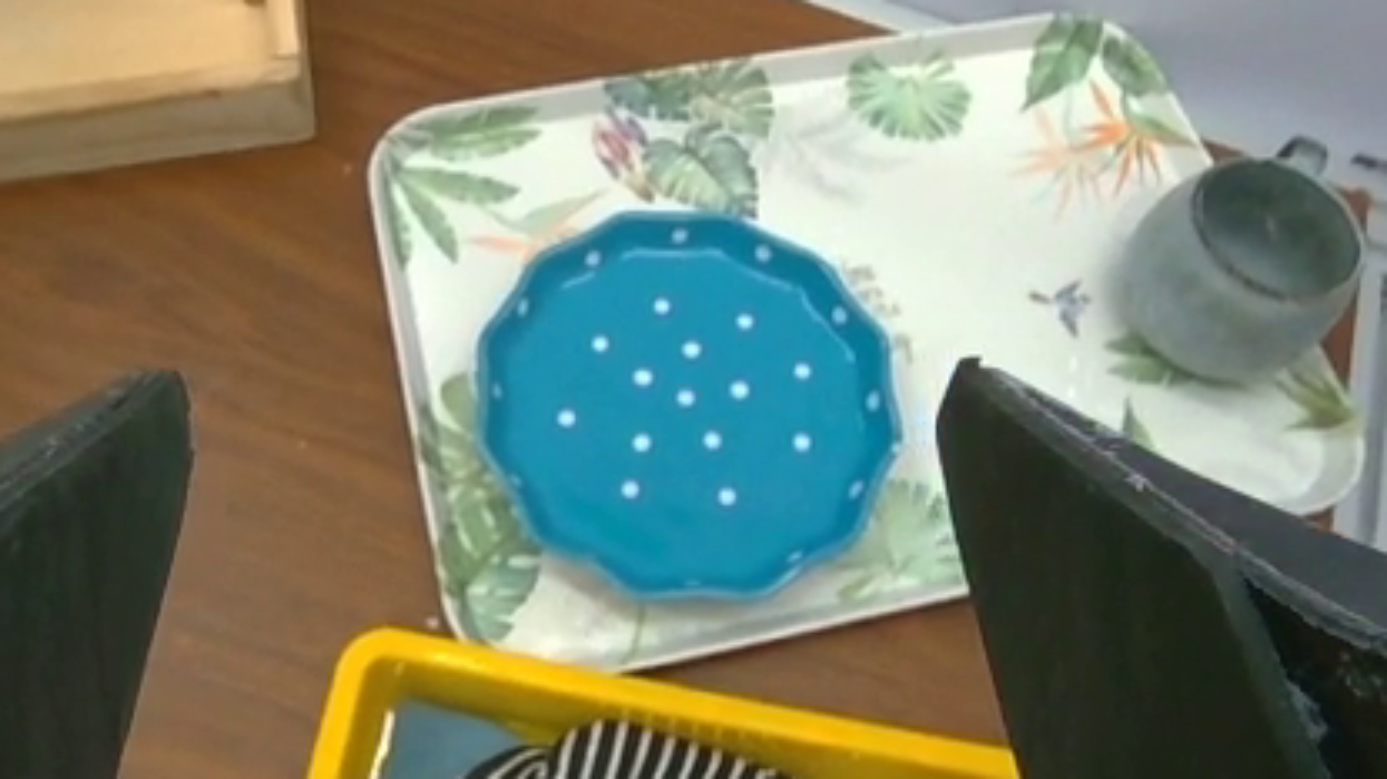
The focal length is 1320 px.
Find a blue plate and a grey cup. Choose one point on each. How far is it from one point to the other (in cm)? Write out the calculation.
Blue plate: at (693, 429), depth ≈ 61.5 cm
Grey cup: at (1241, 262), depth ≈ 62.0 cm
Gap across the image ≈ 27.2 cm
Depth gap = 62.0 − 61.5 = 0.5 cm
Distance = √(gap across the image² + depth gap²) = √(27.2² + 0.5²) = 27.2 cm
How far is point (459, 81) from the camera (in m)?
0.736
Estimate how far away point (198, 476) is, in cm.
61.0
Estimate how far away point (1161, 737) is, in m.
0.094
